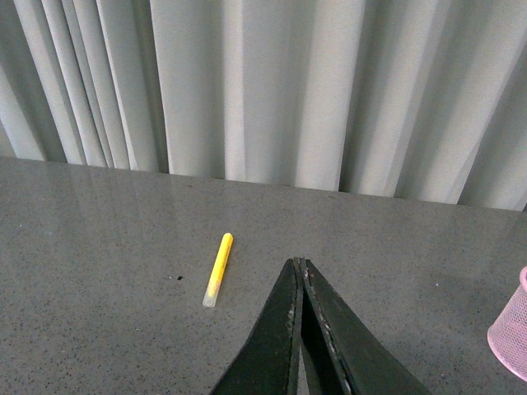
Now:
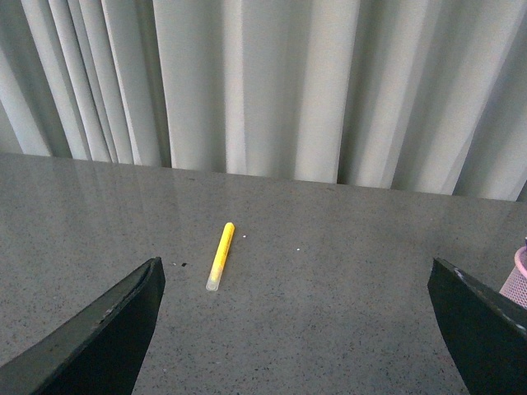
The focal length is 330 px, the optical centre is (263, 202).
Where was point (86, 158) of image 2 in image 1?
[81, 162]
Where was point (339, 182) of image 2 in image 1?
[341, 189]
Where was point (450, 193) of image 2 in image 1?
[455, 202]
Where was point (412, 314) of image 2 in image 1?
[418, 334]
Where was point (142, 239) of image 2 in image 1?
[137, 250]
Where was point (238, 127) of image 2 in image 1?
[237, 133]
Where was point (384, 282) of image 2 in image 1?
[388, 298]
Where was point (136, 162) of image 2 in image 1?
[132, 167]
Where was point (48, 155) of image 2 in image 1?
[42, 159]
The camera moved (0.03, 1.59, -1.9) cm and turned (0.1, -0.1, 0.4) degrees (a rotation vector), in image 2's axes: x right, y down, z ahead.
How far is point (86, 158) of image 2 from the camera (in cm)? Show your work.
Same point in image 1: (81, 162)
Lens distortion: small
Without the rotation = (81, 162) rotated by (-0.1, 0.1, -0.4) degrees = (82, 164)
Shift in y = 164 − 158 = 6 px, too small to triangulate
Depth ≈ 72.4 cm
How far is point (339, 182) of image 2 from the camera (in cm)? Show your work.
Same point in image 1: (341, 189)
Lens distortion: small
Without the rotation = (341, 189) rotated by (-0.1, 0.1, -0.4) degrees = (342, 189)
Shift in y = 189 − 182 = 7 px, too small to triangulate
Depth ≈ 71.1 cm
